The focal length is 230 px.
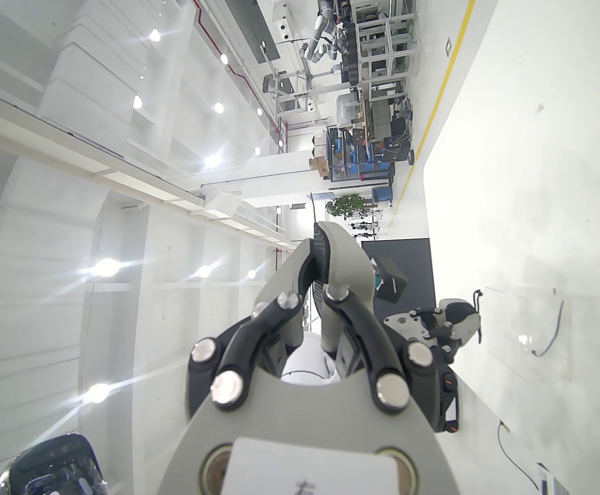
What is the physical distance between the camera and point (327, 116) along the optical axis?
5637 millimetres

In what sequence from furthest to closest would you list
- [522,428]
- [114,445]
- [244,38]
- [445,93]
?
[244,38] → [114,445] → [445,93] → [522,428]

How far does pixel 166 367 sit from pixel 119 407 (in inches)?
28.06

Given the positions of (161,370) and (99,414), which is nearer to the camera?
(99,414)

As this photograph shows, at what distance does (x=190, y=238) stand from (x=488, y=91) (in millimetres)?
4160

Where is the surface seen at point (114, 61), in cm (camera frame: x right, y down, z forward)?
(-252.4, -218.5, 249.9)

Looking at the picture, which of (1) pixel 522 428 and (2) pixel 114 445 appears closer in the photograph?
(1) pixel 522 428

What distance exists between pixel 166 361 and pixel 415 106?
5336 millimetres

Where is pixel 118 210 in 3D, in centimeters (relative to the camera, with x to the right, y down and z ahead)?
(-260.7, -32.4, 280.9)

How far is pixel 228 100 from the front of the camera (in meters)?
4.401

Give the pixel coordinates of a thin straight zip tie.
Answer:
(314, 209)

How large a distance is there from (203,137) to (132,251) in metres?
2.329

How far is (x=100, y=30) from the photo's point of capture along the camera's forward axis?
229.6 cm

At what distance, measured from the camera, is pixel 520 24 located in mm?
244

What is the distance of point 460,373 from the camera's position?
0.506 metres

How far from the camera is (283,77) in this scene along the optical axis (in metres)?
4.911

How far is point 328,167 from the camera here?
167.46 inches

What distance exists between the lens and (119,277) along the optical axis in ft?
9.087
